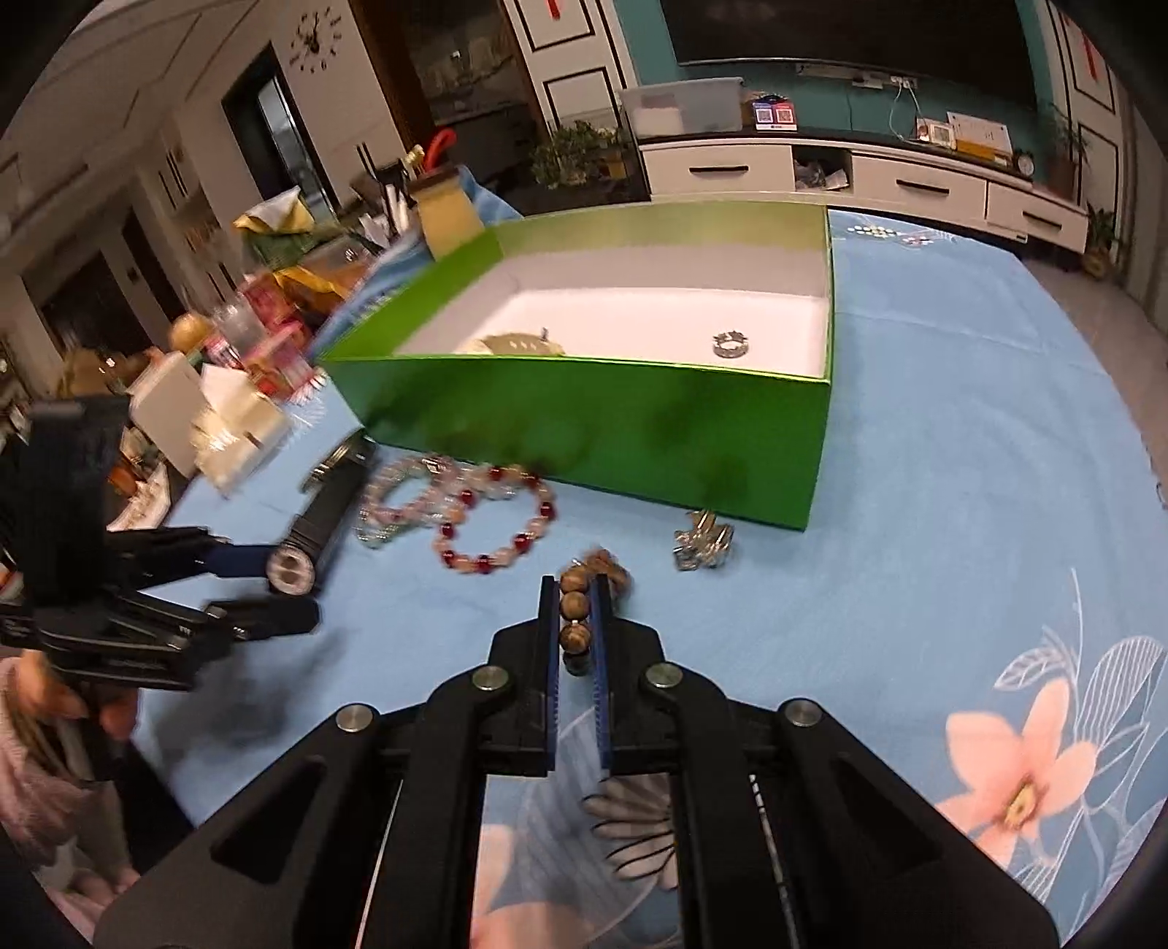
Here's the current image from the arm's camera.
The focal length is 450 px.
Input: In terms of width, is the small silver charm at <701, 548> larger than 51 mm?
Output: No.
Input: Moving the TV cabinet at <862, 176> horizontally to reach the open green box at <606, 417>: right or left?
Output: left
Input: vertically in the picture, does the black wristwatch at <307, 541> go down or up to reach the TV cabinet at <862, 176>?
Output: up
Input: Horizontally in the photo, is the path from the small silver charm at <701, 548> to the black wristwatch at <307, 541> to the right or to the left?
Output: left
Input: i need to know: does the TV cabinet at <862, 176> go farther from the camera or closer to the camera when it's moved to the black wristwatch at <307, 541>?
Output: closer
